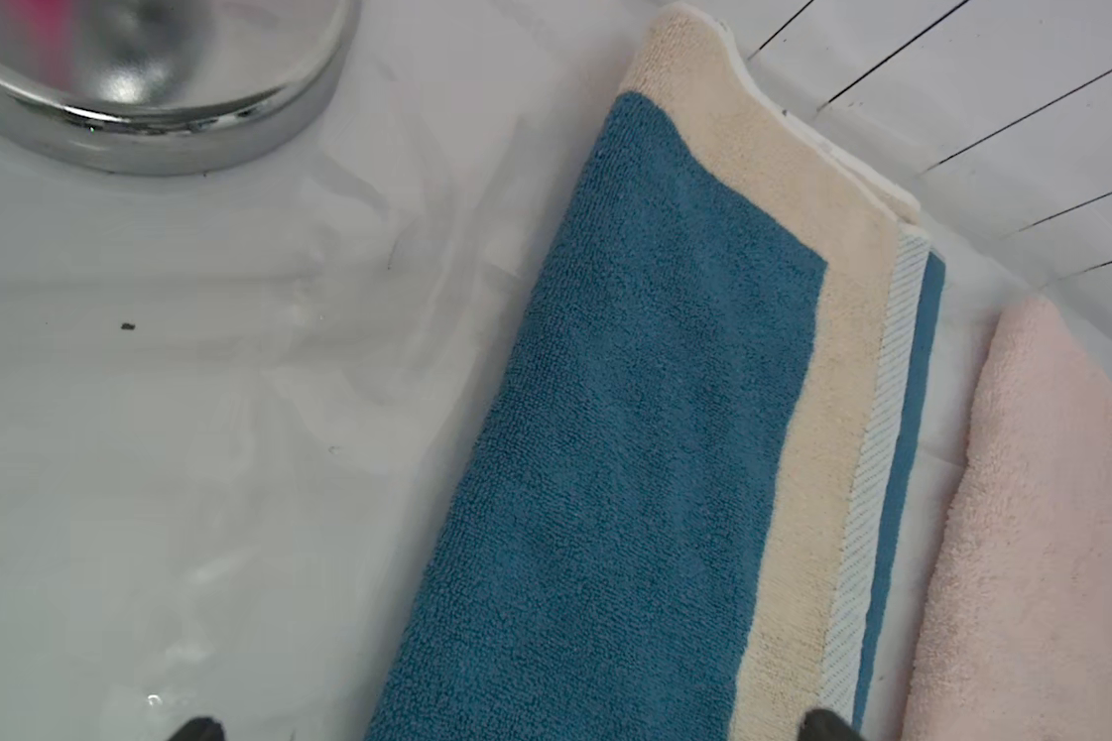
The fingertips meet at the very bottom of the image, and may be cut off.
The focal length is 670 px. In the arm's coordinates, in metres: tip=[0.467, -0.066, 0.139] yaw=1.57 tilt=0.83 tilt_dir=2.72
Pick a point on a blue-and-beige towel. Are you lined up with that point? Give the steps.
Blue-and-beige towel: pixel (611, 485)
Where the gripper would land, going straight down: (310, 643)
Offset right in the picture ≈ 0.101 m
Offset up in the picture ≈ 0.047 m
Picture right, in the arm's axes = (cos(yaw), sin(yaw)) = (cos(1.57), sin(1.57)) = (0.001, 1.000)
Picture up, in the arm's axes = (-sin(yaw), cos(yaw)) = (-1.000, 0.001)
Move = offset right × picture right + offset up × picture up = 0.101 × (0.001, 1.000) + 0.047 × (-1.000, 0.001) = (-0.047, 0.101) m
New position = tip + move = (0.467, -0.066) + (-0.047, 0.101) = (0.420, 0.035) m
Length of the move = √((-0.047)² + 0.101²) = 0.111 m
Lined up (within 0.02 m)? 0.111 ≥ 0.02, so no
